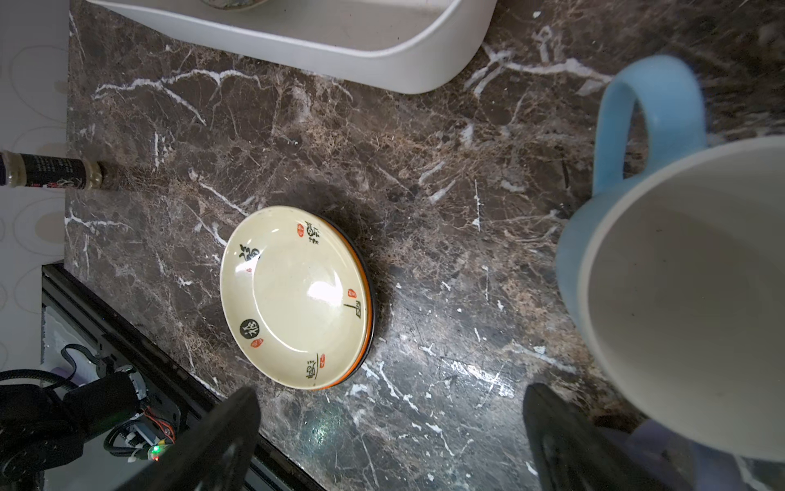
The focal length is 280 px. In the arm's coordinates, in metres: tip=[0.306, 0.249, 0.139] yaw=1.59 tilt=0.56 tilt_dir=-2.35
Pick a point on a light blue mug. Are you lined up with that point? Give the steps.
Light blue mug: pixel (671, 249)
Where the gripper would land: (455, 300)
Error right in the image ≈ 0.122 m
Error up in the image ≈ 0.041 m
Image right, in the arm's axes = (cos(yaw), sin(yaw)) = (cos(1.59), sin(1.59)) = (-0.019, 1.000)
Image up, in the arm's axes = (-sin(yaw), cos(yaw)) = (-1.000, -0.019)
Move = error right · image right + error up · image up = 0.122 · (-0.019, 1.000) + 0.041 · (-1.000, -0.019) = (-0.043, 0.121) m
Goal = tip + move = (0.306, 0.249) + (-0.043, 0.121) = (0.263, 0.370) m
Length of the move = √((-0.043)² + 0.121²) = 0.128 m
Lined up (within 0.02 m)? 0.128 ≥ 0.02, so no
